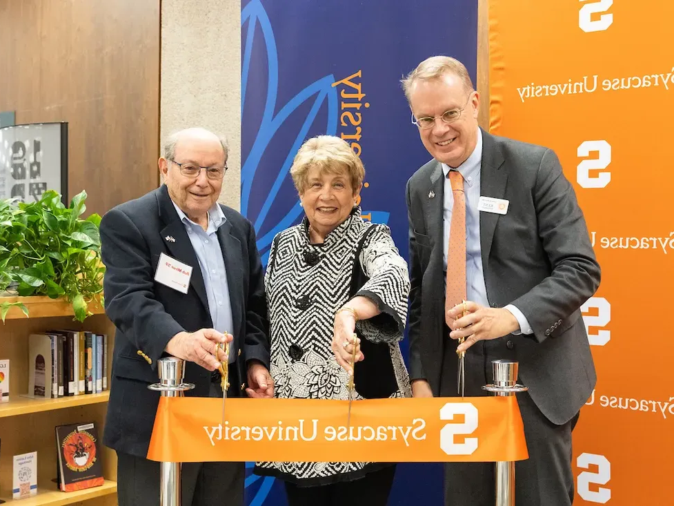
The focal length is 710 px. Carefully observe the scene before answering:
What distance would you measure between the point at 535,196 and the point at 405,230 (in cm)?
125

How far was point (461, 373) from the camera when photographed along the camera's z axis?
6.34ft

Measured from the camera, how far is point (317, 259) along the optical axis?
2.22 metres

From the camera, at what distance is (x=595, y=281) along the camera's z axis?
1.97 metres

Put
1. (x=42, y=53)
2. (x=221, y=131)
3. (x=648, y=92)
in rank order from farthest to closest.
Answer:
(x=42, y=53)
(x=221, y=131)
(x=648, y=92)

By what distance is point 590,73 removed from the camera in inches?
120

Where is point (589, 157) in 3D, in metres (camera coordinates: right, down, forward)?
(1.10, -0.42, 3.07)

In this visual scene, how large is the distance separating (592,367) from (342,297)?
79cm

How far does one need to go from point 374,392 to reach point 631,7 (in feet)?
6.50

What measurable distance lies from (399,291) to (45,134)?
362 centimetres

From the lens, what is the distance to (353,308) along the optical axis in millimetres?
1818

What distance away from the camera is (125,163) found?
4994 millimetres

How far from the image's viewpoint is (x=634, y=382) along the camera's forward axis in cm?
295

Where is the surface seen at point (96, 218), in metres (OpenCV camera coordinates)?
(-1.12, -0.16, 3.32)

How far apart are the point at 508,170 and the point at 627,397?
4.61 feet

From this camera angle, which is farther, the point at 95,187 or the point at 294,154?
the point at 95,187

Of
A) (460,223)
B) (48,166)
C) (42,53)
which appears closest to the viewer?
(460,223)

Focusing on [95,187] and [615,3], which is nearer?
[615,3]

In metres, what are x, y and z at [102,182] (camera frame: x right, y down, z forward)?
(-1.71, -0.51, 5.20)

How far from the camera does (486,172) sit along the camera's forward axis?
2109mm

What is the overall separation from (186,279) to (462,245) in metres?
0.83

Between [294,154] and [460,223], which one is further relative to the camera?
[294,154]

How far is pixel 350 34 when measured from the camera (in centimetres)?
328
